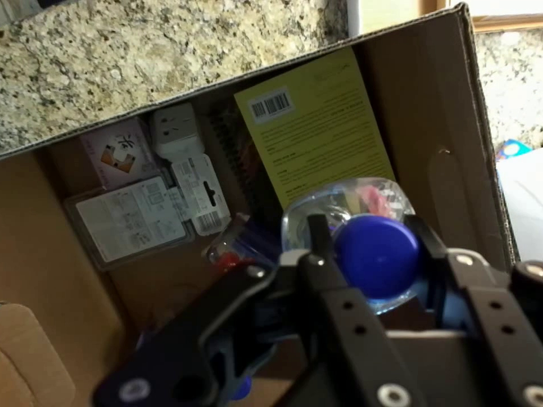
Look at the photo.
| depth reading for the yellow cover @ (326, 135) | 47.5 centimetres |
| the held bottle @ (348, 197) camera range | 18.8 centimetres |
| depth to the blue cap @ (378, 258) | 14.2 centimetres |
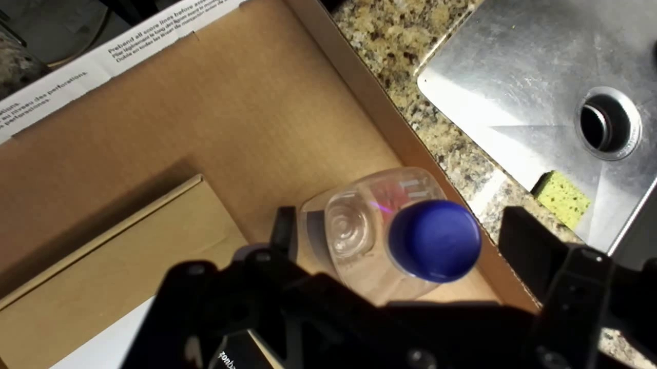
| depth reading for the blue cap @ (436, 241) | 13.3 centimetres |
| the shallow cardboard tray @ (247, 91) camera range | 30.7 centimetres |
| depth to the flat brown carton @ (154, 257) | 25.8 centimetres |
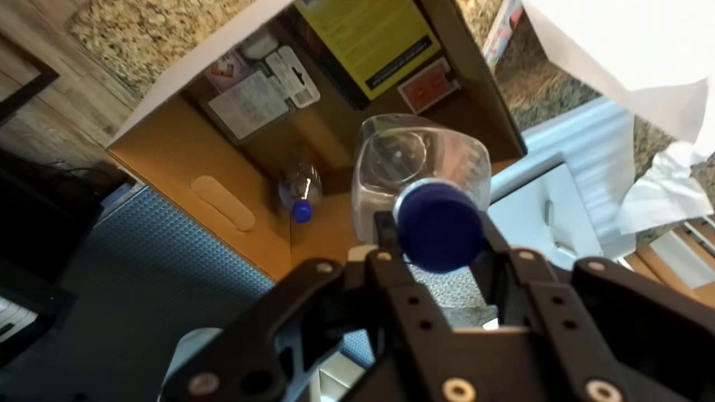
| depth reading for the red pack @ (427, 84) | 69.5 centimetres |
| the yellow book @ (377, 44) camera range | 62.6 centimetres |
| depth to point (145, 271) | 200.9 centimetres |
